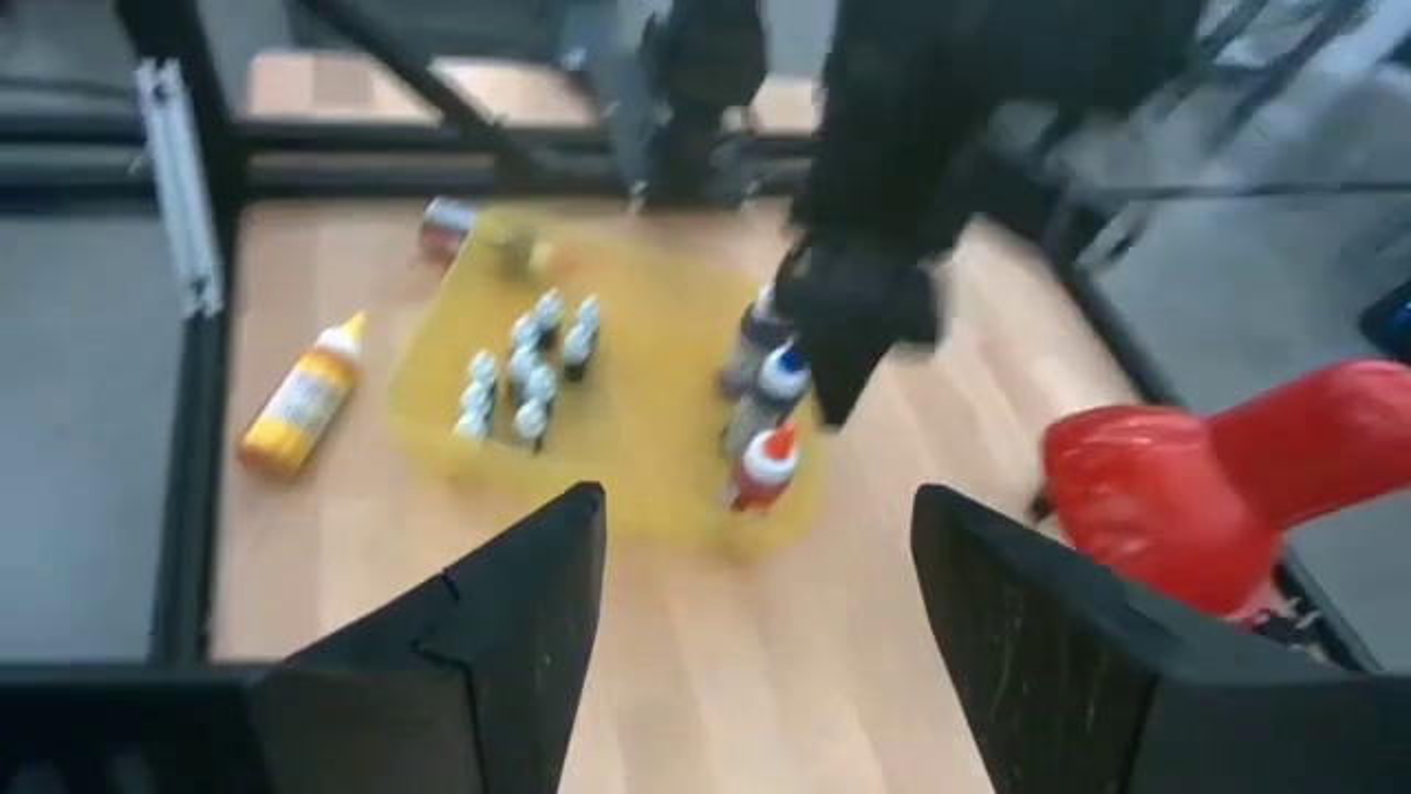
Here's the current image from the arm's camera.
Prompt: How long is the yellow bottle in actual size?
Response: close to 11.5 cm

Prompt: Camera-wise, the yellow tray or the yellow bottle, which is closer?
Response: The closer one is the yellow bottle.

